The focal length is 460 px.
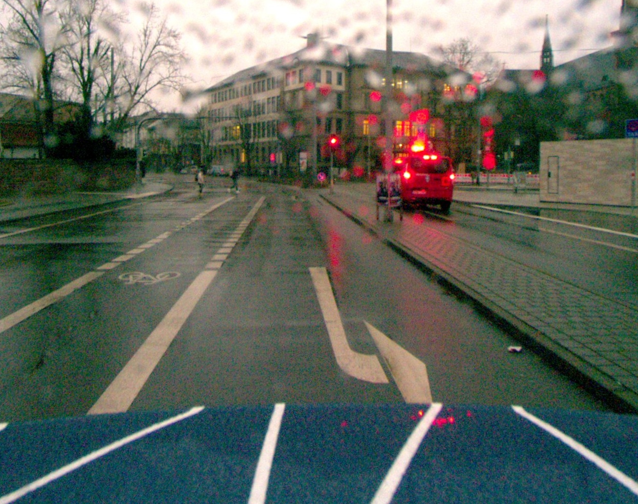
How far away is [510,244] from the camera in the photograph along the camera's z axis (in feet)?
34.6

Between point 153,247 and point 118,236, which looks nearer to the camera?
point 153,247

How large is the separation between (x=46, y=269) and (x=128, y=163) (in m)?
32.8

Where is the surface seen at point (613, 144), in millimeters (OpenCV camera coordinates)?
(11930, -4493, 19506)

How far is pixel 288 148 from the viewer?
7075cm

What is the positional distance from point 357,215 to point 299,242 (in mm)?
4929

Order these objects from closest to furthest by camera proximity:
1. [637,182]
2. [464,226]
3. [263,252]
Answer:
1. [263,252]
2. [464,226]
3. [637,182]

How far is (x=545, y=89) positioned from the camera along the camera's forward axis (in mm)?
67456

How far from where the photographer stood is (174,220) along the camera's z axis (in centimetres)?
1542

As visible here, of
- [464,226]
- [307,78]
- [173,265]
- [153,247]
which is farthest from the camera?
[307,78]

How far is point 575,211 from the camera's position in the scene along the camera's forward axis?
21.1m

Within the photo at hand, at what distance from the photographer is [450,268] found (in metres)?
7.31

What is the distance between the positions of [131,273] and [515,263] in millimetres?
6521

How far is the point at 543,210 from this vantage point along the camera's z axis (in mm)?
18937

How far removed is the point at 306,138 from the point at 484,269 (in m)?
71.3

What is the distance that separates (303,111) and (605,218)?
2425 inches

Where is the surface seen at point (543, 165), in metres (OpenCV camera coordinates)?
(10.14, -4.08, 21.76)

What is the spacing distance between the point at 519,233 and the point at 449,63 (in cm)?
6071

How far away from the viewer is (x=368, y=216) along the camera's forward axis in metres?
14.7

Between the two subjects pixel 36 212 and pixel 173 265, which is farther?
pixel 36 212

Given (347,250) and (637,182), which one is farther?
(637,182)

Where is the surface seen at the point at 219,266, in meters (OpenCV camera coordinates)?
(-1.79, 0.21, 8.22)

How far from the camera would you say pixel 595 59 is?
1577 centimetres
